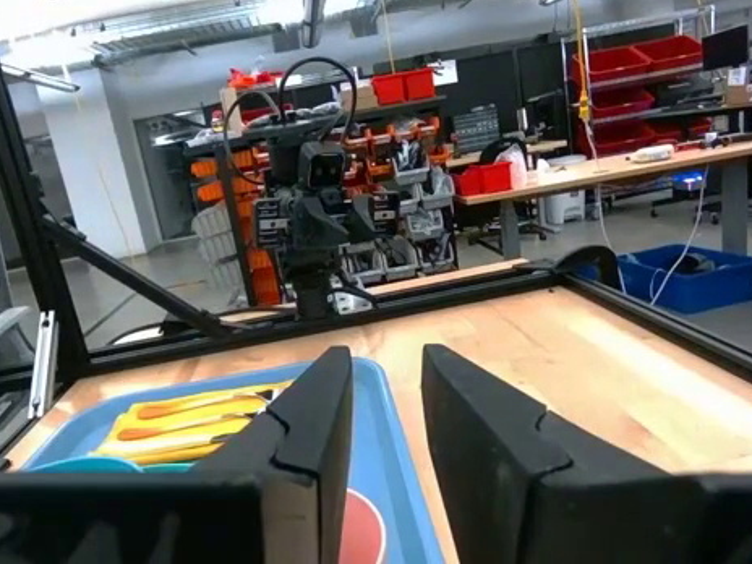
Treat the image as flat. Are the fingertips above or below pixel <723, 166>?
below
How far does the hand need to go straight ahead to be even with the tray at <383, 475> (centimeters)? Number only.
23.6
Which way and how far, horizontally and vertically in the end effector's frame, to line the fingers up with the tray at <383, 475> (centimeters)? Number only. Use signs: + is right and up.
[2.9, -24.1]
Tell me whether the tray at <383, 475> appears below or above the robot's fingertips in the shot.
below
